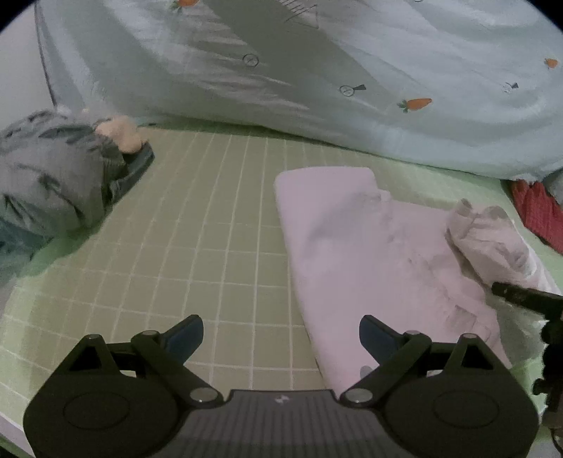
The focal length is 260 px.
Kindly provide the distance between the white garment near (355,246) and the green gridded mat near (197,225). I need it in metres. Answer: They're about 0.207 metres apart.
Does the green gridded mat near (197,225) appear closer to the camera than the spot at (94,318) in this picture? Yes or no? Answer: No.
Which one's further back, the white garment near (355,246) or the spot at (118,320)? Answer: The white garment near (355,246) sits farther back.
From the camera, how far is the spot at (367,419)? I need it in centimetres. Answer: I'd estimate 4.9 centimetres.
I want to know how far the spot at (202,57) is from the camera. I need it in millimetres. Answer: The camera is 380 millimetres from the spot at (202,57).
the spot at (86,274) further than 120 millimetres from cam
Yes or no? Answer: Yes.
